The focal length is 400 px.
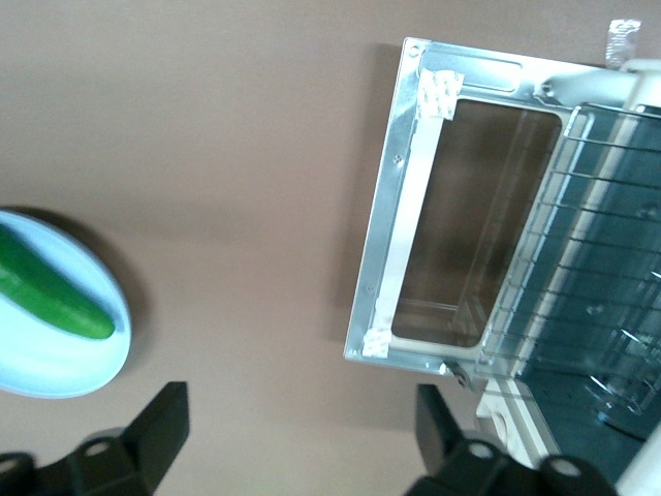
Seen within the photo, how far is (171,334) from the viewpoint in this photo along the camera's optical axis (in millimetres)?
435

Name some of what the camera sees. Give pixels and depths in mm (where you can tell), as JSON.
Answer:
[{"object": "wire rack", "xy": [579, 258]}, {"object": "plate", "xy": [58, 368], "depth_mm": 448}]

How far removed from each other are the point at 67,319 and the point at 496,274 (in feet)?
1.392

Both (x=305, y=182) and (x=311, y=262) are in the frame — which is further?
(x=311, y=262)

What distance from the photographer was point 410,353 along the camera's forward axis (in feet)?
1.276

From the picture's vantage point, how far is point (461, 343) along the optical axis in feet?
1.410

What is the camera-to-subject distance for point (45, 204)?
36.9 cm

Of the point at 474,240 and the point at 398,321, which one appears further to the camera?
the point at 398,321

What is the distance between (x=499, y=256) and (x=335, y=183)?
6.84 inches

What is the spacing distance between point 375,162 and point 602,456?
304 millimetres

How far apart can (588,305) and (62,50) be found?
0.487 metres

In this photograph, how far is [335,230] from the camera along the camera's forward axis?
375 millimetres

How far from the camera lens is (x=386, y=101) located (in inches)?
12.71

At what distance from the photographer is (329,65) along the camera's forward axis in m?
0.311

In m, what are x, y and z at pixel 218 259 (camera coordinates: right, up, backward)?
(-0.115, -0.011, -0.391)

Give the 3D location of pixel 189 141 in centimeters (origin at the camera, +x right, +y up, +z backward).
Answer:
(-12.5, 9.2, -34.0)

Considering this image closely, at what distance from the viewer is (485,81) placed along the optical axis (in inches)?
10.74

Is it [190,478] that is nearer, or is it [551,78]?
[551,78]
